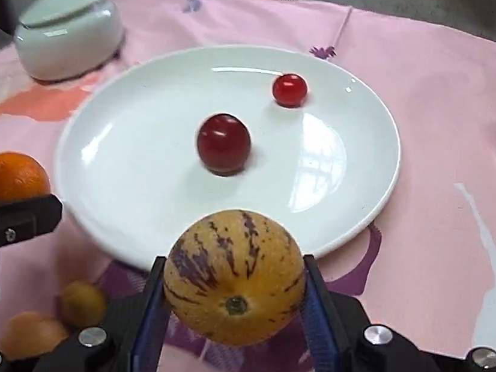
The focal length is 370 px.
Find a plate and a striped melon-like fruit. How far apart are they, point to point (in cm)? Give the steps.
Plate: at (320, 172), depth ~ 26.5 cm
Striped melon-like fruit: at (233, 277), depth ~ 9.3 cm
Gap across the image ~ 6.7 cm
Depth gap = 26.5 - 9.3 = 17.2 cm
Total distance = sqrt(gap across the image**2 + depth gap**2) = sqrt(6.7**2 + 17.2**2) = 18.5 cm
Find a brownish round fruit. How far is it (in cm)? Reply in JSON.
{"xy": [3, 177], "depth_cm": 14.3}
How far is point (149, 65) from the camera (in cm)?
34.0
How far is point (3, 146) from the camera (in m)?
0.311
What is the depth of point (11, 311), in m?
0.195
